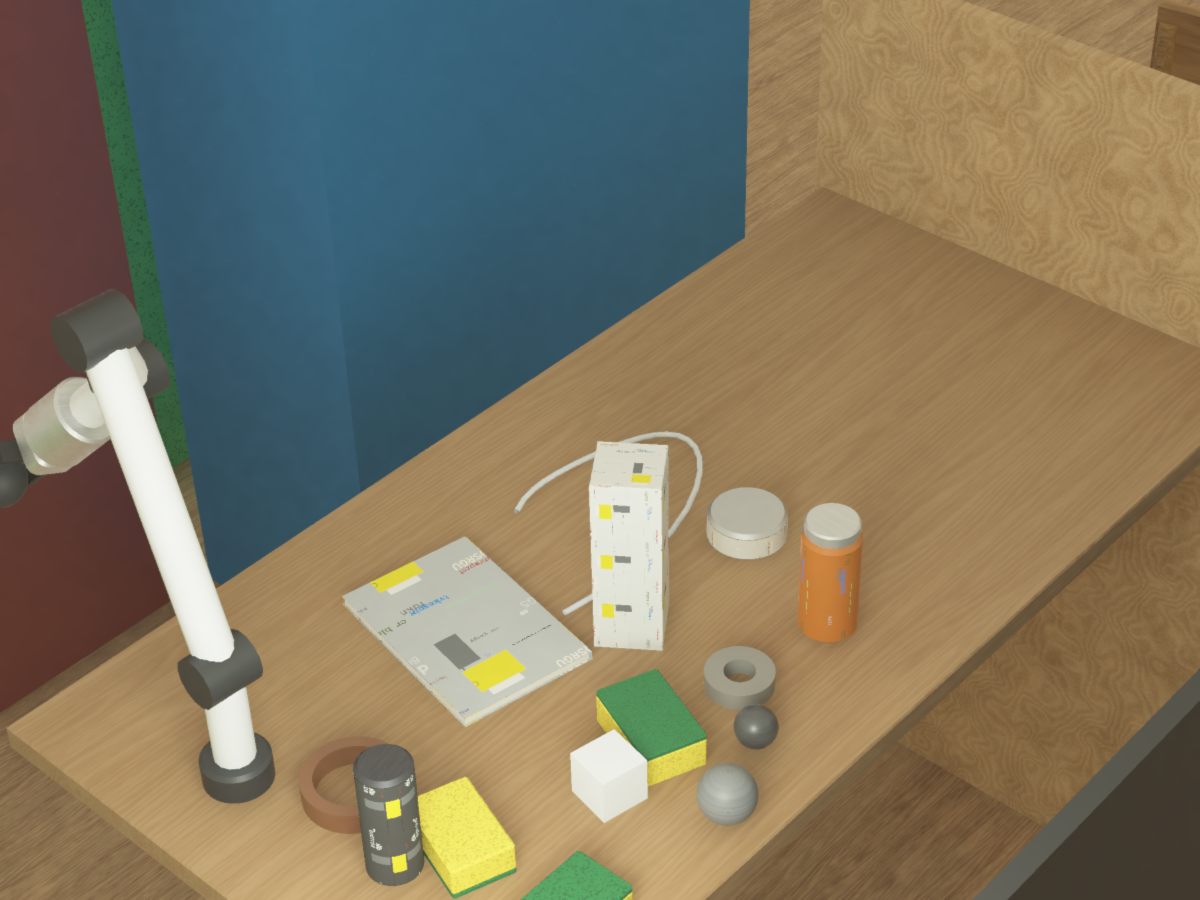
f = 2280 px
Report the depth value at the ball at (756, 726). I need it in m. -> 2.14
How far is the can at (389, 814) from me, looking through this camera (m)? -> 1.98
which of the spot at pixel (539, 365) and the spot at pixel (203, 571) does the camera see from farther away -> spot at pixel (539, 365)
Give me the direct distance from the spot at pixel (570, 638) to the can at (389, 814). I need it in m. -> 0.36
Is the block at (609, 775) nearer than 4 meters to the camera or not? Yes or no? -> Yes.
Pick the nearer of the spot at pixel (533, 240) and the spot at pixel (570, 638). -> spot at pixel (570, 638)
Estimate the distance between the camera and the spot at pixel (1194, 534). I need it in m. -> 2.80
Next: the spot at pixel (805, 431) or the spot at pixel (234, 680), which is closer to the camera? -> spot at pixel (234, 680)
